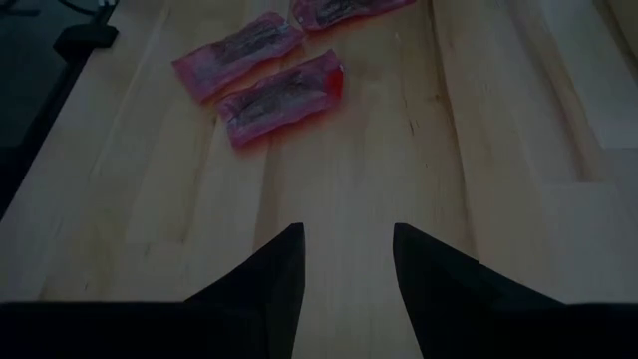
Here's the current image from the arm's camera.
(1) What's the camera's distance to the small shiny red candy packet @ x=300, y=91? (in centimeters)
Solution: 25.8
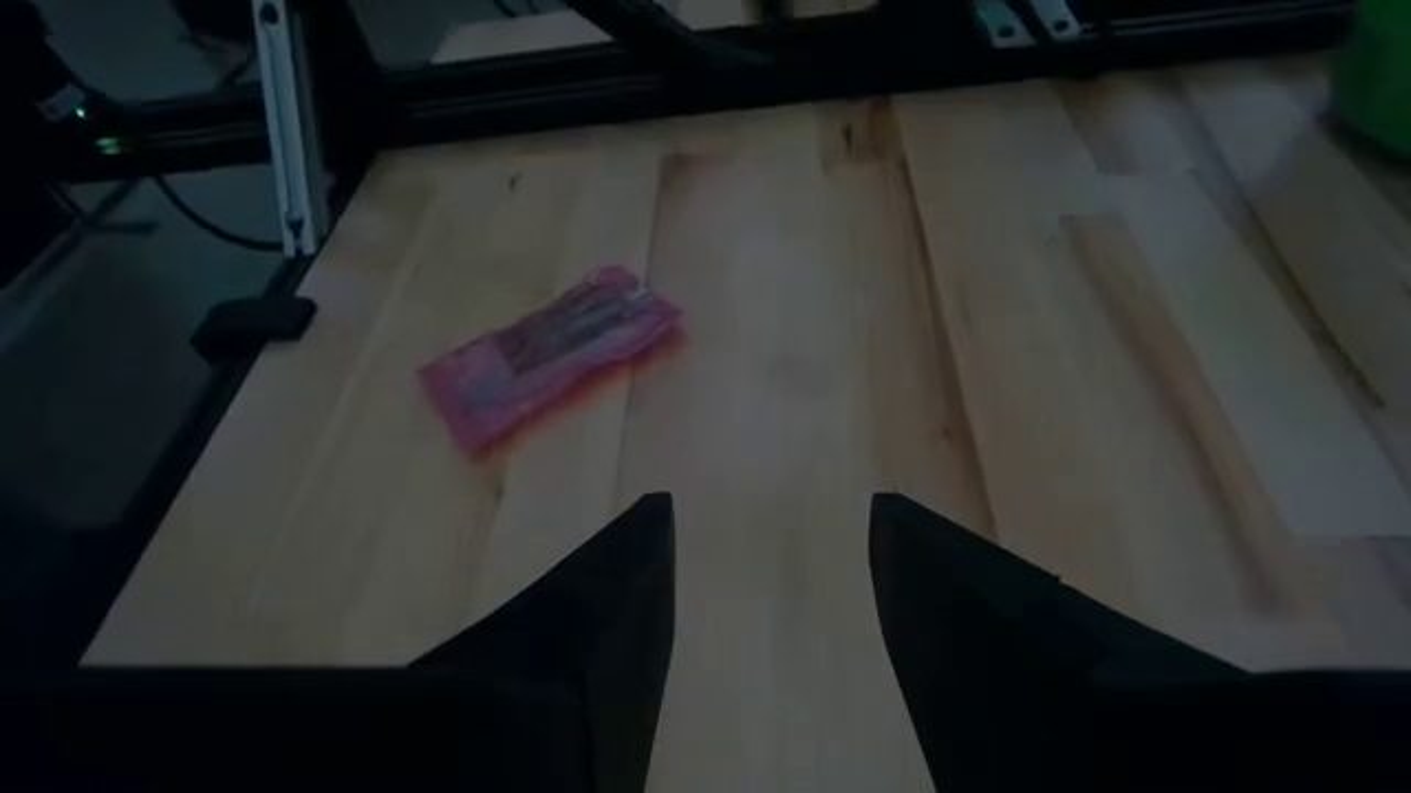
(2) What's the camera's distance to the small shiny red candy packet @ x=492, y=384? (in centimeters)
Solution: 31.6
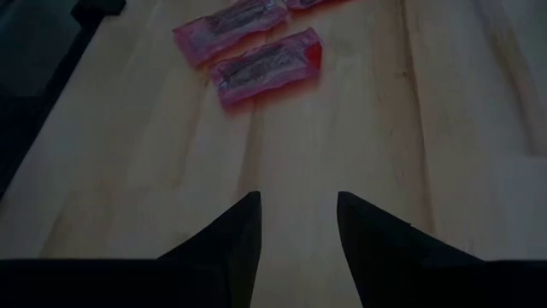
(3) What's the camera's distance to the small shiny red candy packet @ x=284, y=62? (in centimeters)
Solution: 25.2
